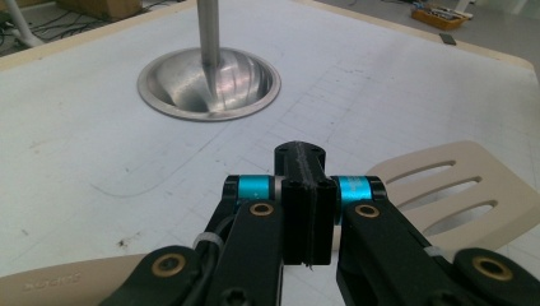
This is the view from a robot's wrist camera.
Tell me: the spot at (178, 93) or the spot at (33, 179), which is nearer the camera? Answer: I'd say the spot at (33, 179).
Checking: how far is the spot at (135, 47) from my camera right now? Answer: That's 33.3 centimeters.
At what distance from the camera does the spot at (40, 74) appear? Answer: Estimated at 27.6 centimeters.
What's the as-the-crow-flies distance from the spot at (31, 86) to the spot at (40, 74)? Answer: Around 2.2 centimeters, point to point.
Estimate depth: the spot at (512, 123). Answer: 29.3 centimeters from the camera.
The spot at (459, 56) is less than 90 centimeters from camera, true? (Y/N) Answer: Y.
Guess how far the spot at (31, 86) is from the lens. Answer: I'd estimate 26.1 centimeters.
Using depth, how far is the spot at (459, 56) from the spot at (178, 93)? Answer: Roughly 40.6 centimeters.
